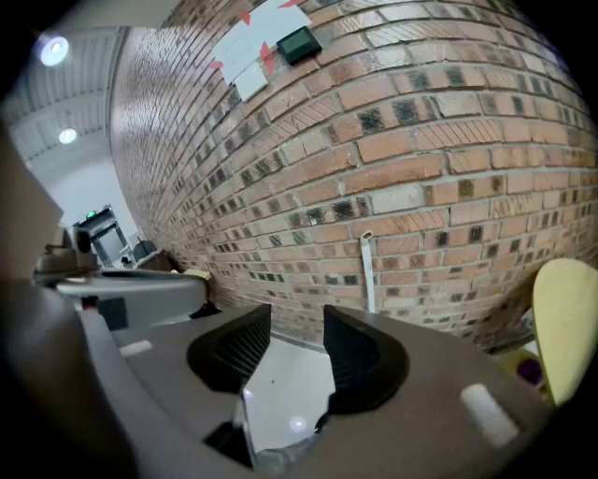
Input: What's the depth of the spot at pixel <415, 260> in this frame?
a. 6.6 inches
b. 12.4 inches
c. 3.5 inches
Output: b
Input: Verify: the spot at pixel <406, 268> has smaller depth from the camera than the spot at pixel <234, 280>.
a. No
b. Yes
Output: b
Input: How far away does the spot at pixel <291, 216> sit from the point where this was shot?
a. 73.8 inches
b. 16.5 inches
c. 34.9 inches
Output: b
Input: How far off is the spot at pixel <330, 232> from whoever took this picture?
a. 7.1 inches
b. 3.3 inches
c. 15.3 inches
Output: c
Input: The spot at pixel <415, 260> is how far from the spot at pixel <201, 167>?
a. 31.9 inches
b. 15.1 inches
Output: a
